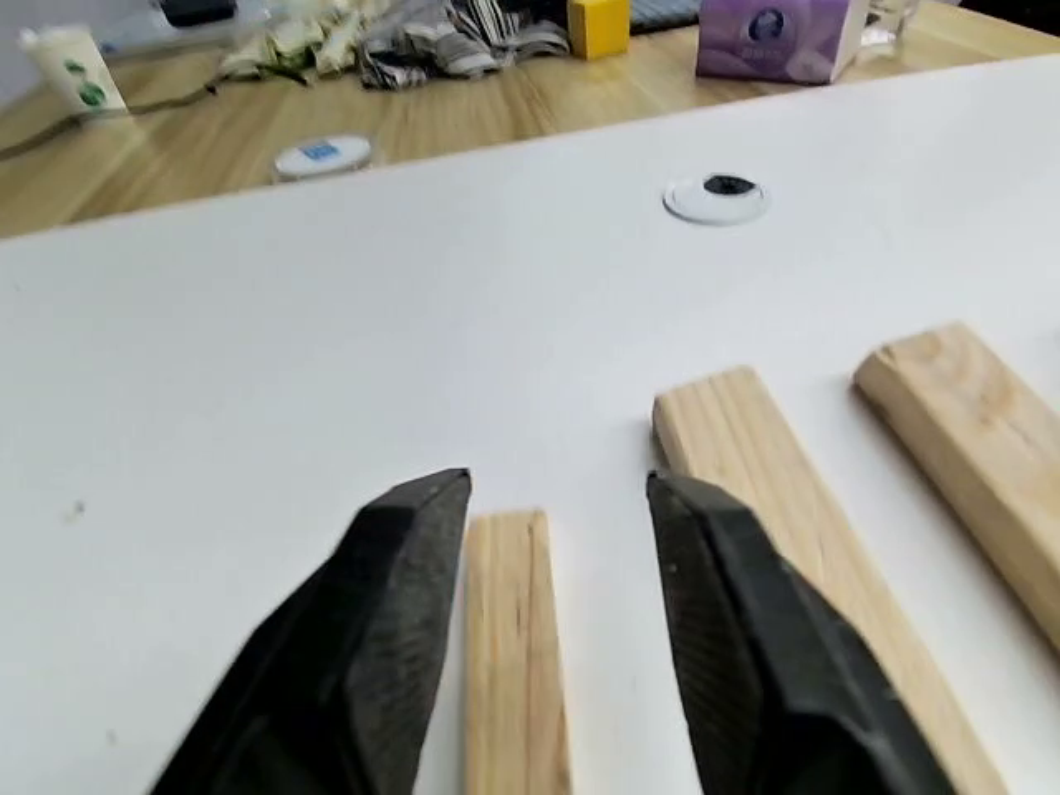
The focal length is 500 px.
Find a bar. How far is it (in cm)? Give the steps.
Pixel: (514, 664)
Edge pixels: (466, 652), (558, 652)
Apparent size = 558 - 466 = 92 px
True size ≈ 2.4 cm
Depth = focal length * true size / apparent size = 500 * 2.4 / 92 = 13.0 cm
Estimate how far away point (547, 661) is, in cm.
12.6
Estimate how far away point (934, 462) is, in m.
0.165
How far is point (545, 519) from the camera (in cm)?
15.5
